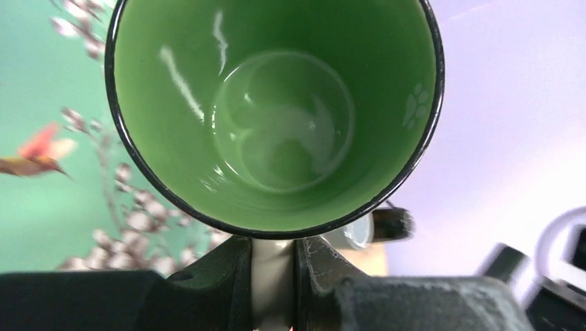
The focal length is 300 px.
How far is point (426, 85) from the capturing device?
0.090 metres

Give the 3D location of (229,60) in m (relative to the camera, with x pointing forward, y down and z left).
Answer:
(0.134, -0.049, 0.031)

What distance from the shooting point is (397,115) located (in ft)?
0.344

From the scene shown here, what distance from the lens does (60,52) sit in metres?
0.271

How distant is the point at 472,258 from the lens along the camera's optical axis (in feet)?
2.321

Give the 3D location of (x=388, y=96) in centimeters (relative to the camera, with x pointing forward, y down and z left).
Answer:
(11.1, -2.7, -3.4)

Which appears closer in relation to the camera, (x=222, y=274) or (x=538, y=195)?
(x=222, y=274)

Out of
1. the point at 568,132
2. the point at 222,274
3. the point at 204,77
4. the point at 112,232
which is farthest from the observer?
the point at 568,132

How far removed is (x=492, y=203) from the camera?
27.06 inches

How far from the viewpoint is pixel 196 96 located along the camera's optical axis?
0.412 ft

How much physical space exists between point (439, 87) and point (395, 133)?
0.022 m

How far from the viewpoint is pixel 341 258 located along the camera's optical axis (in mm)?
91

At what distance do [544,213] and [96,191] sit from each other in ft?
2.640

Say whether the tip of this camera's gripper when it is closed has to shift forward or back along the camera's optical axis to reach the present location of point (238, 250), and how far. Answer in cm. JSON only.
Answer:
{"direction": "back", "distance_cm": 5.2}

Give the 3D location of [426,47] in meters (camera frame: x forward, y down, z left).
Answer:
(0.089, -0.037, -0.039)

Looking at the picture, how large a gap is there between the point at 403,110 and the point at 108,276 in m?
0.095

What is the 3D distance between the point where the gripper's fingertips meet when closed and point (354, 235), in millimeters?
375

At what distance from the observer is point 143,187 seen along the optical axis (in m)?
0.310

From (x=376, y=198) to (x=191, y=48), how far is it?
91mm

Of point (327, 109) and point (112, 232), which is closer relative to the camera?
point (327, 109)

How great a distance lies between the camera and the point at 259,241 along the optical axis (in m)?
0.106

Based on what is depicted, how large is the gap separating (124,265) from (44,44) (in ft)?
0.701

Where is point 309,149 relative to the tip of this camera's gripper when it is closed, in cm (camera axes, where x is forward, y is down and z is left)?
(-0.7, -3.4, -1.4)

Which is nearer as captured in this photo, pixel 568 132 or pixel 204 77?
pixel 204 77

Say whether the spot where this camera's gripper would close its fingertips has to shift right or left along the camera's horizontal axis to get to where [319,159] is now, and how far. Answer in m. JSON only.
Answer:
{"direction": "right", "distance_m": 0.018}

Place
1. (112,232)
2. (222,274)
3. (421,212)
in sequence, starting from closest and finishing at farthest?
(222,274) → (112,232) → (421,212)

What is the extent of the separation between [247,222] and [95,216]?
0.250 meters
